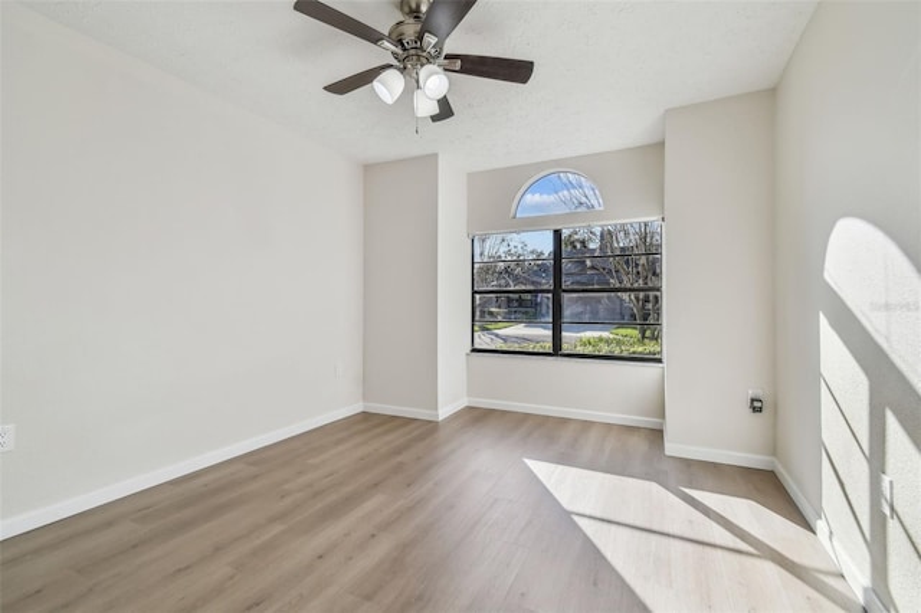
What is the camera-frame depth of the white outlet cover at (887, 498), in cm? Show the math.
Opposite edges: (886, 475), (888, 517)
Real size parallel to the image plane ≈ 15.0 cm
Size in the image = √((888 − 886)² + (517 − 475)²) = 42 px
Focal length ≈ 400 px
Distance = focal length × real size ÷ size in the image = 400 × 15.0 ÷ 42 = 142.9 cm
